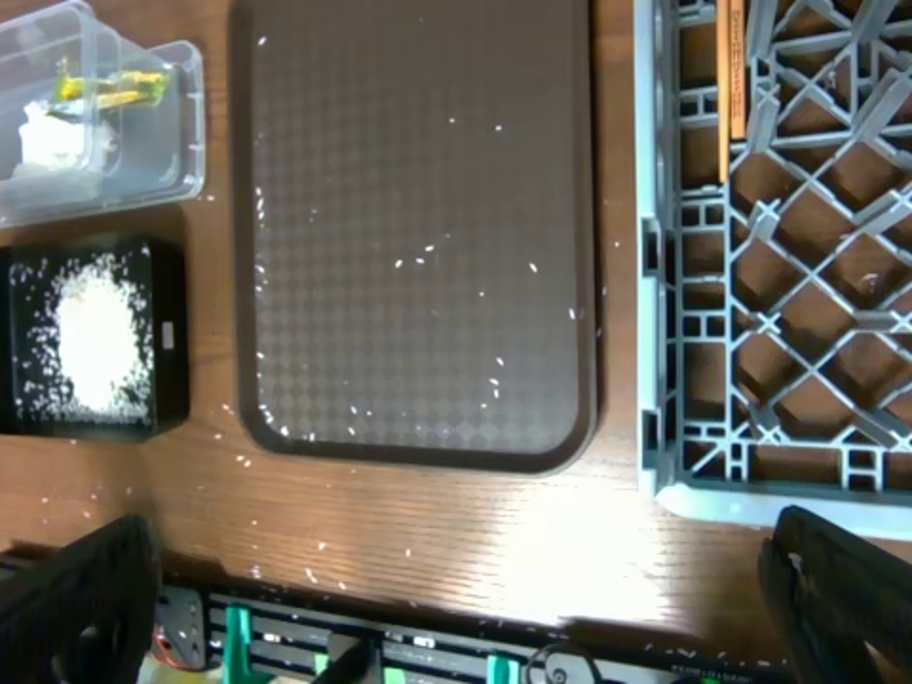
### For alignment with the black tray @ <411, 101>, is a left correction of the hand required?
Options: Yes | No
Yes

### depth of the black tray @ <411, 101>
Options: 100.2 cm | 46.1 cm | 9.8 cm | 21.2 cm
46.1 cm

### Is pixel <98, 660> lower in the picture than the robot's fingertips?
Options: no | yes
yes

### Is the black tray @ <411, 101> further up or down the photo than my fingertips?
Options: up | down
up

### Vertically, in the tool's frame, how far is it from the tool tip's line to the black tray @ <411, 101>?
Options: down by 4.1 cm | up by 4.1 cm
up by 4.1 cm

